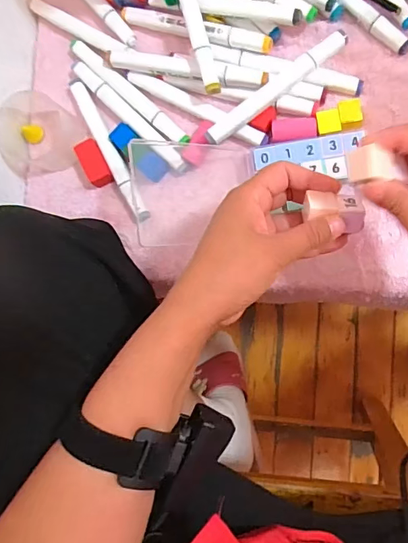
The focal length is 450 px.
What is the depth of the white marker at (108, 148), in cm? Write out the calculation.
Edge pixels: (73, 82), (143, 218)
Actual span across the view ≈ 14.8 cm
Span in pixels = sqrt((143 - 73)^2 + (218 - 82)^2) = 153 px
Distance = focal length * actual span / span in pixels = 450 * 14.8 / 153 = 43.5 cm
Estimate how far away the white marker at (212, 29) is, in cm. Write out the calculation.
Edge pixels: (120, 13), (272, 45)
Actual span across the view ≈ 14.4 cm
Span in pixels = sqrt((272 - 120)^2 + (45 - 13)^2) = 155 px
Distance = focal length * actual span / span in pixels = 450 * 14.4 / 155 = 41.8 cm
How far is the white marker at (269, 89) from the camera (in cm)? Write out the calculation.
Edge pixels: (208, 142), (344, 33)
Actual span across the view ≈ 15.7 cm
Span in pixels = sqrt((344 - 208)^2 + (142 - 33)^2) = 174 px
Distance = focal length * actual span / span in pixels = 450 * 15.7 / 174 = 40.6 cm
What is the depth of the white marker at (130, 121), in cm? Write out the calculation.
Edge pixels: (74, 65), (183, 168)
Actual span across the view ≈ 14.3 cm
Span in pixels = sqrt((183 - 74)^2 + (168 - 65)^2) = 150 px
Distance = focal length * actual span / span in pixels = 450 * 14.3 / 150 = 42.9 cm
